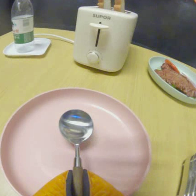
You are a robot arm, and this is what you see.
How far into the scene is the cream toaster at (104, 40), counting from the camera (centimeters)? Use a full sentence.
Relative to the camera, the cream toaster at (104, 40) sits at a depth of 30.1 cm.
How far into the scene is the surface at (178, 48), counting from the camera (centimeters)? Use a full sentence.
Relative to the camera, the surface at (178, 48) sits at a depth of 56.7 cm.
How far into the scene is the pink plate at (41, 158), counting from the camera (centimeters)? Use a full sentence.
Relative to the camera, the pink plate at (41, 158) sits at a depth of 18.0 cm.
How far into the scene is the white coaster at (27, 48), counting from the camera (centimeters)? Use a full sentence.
Relative to the camera, the white coaster at (27, 48) sits at a depth of 39.7 cm.
